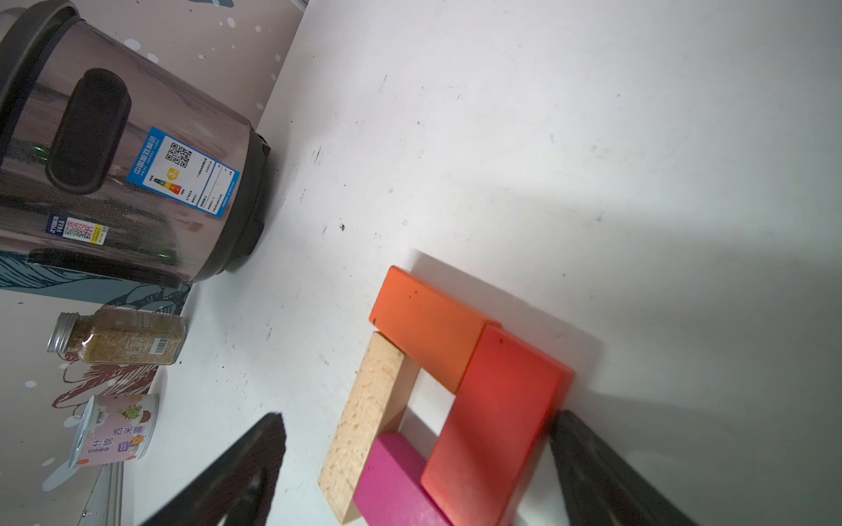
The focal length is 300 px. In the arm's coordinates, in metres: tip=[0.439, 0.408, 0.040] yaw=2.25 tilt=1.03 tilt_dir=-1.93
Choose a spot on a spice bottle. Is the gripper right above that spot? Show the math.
Spice bottle: pixel (118, 337)
Going straight down, the gripper lands at: (450, 423)
Offset right in the picture ≈ -0.433 m
Offset up in the picture ≈ 0.055 m
Picture right, in the arm's axes = (cos(yaw), sin(yaw)) = (cos(2.25), sin(2.25)) = (-0.628, 0.778)
Picture up, in the arm's axes = (-sin(yaw), cos(yaw)) = (-0.778, -0.628)
Move = offset right * picture right + offset up * picture up = -0.433 * (-0.628, 0.778) + 0.055 * (-0.778, -0.628) = (0.229, -0.371) m
Target = tip + move = (0.439, 0.408) + (0.229, -0.371) = (0.668, 0.037) m
Length of the move = sqrt(0.229^2 + (-0.371)^2) = 0.436 m
Lined up (within 0.02 m)? 0.436 >= 0.02, so no
